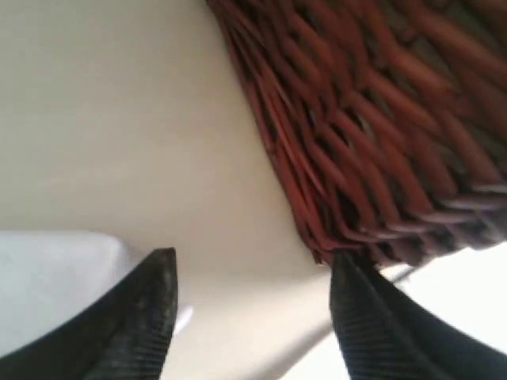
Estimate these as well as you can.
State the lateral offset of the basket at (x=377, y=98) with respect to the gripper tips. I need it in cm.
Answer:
Right 3.8cm
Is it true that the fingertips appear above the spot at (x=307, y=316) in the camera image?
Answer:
Yes
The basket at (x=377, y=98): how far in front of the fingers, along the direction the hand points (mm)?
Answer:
~22mm
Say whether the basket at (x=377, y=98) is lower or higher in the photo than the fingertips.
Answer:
Higher
